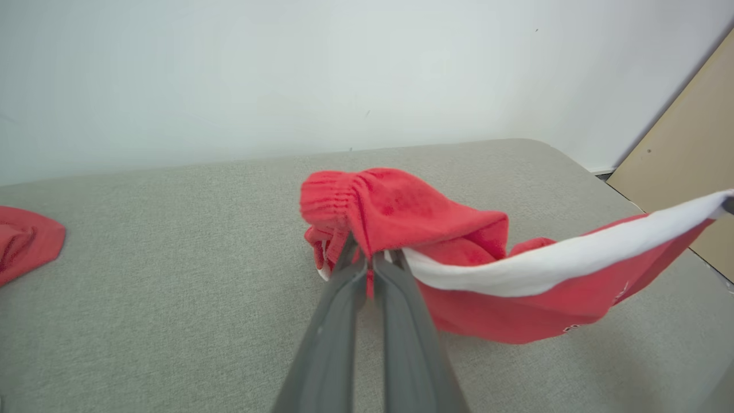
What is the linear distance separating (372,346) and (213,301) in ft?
0.449

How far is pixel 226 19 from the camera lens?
0.399 meters

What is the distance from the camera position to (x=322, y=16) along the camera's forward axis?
44.2cm

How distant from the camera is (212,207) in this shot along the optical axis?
311 mm

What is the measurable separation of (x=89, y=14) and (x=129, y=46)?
53mm

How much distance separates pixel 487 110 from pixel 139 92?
28.30 inches

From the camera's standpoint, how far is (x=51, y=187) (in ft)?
1.031

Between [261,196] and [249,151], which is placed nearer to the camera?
[261,196]

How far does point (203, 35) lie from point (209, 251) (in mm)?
329

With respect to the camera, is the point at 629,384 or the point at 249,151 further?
the point at 249,151

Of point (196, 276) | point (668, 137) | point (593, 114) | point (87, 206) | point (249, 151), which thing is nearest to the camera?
point (196, 276)

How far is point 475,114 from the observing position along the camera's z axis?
2.314ft

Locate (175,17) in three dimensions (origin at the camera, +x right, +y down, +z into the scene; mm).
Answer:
(-261, -250, 375)

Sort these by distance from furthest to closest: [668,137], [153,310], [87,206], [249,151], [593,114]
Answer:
[668,137], [593,114], [249,151], [87,206], [153,310]

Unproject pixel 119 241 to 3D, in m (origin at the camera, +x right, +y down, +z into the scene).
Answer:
(-0.235, 0.040, 0.262)

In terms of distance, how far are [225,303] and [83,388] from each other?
0.101m

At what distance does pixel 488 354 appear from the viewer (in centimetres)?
24.4

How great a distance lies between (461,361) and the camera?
235 millimetres

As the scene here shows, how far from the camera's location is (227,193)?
0.333 m

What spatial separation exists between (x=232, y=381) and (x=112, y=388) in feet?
0.257

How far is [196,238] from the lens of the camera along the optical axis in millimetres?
276

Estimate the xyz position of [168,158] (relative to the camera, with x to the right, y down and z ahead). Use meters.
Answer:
(-0.351, -0.073, 0.497)

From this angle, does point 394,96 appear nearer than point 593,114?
Yes
